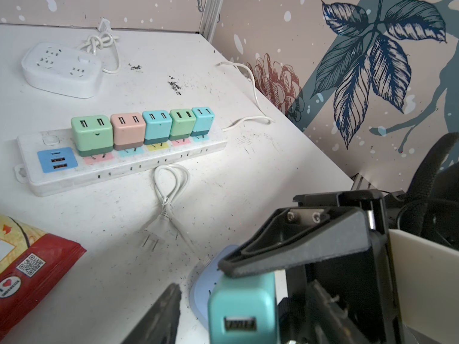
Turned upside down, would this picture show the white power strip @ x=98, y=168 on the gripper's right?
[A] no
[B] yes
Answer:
B
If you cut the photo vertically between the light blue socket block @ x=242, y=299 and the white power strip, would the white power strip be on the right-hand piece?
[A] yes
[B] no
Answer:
B
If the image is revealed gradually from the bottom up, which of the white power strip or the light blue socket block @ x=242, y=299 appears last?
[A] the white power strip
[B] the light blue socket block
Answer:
A
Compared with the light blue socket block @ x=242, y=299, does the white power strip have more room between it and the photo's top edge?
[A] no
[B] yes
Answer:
A
